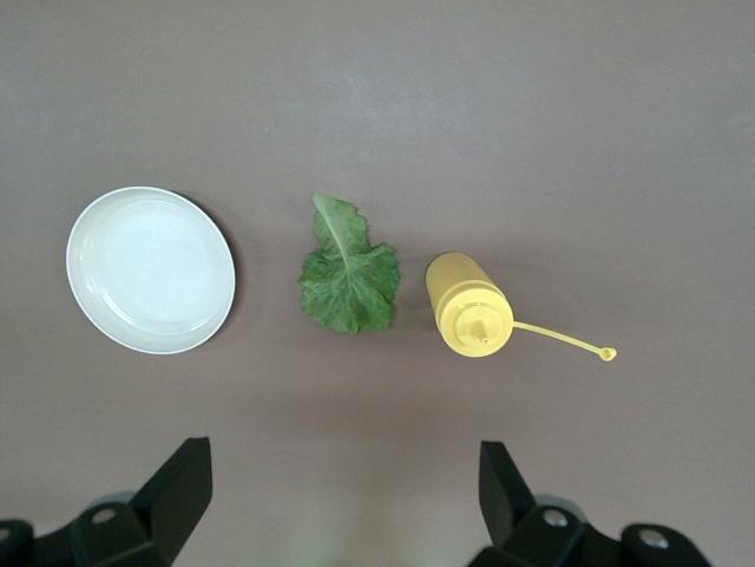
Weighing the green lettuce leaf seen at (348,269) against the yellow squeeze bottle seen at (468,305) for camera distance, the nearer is the yellow squeeze bottle.
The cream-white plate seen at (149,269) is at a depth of 54.7 cm.
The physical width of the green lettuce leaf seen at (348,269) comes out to 11.0 cm.
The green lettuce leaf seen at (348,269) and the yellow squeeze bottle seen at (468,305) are 19.0 cm apart.
